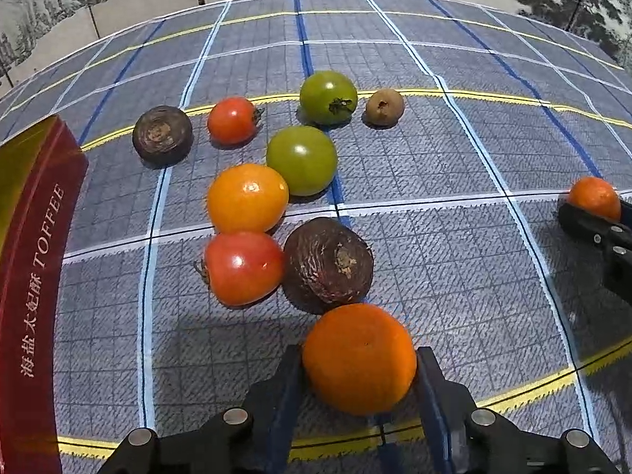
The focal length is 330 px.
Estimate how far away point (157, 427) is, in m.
0.111
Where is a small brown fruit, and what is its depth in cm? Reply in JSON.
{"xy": [384, 107], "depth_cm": 18.7}
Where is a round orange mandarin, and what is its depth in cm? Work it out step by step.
Location: (359, 359)
Edges: (313, 326), (405, 395)
Apparent size = sqrt((405 - 313)^2 + (395 - 326)^2) = 115 px
Real size ≈ 3.8 cm
Depth = focal length * real size / apparent size = 330 * 3.8 / 115 = 10.9 cm
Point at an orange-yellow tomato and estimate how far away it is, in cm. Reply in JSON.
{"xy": [247, 197], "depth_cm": 13.2}
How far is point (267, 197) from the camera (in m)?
0.135
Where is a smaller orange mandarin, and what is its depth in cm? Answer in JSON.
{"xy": [594, 196], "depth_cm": 15.6}
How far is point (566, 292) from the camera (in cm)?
15.5
